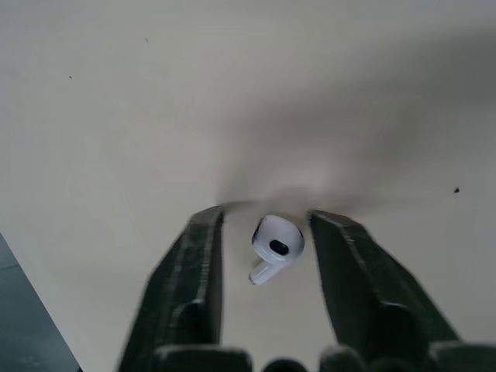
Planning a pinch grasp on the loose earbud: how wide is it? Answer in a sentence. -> Edge to edge, the loose earbud spans 16 mm.
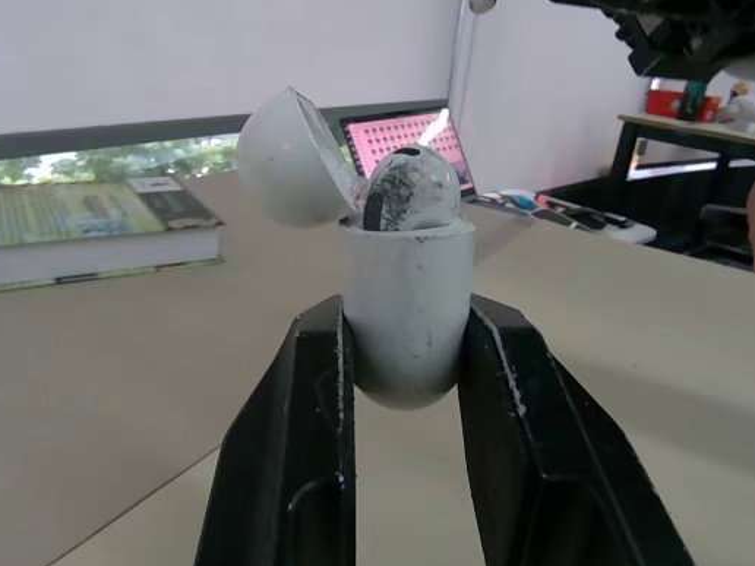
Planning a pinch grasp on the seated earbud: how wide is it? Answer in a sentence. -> Edge to edge, the seated earbud spans 13 mm.
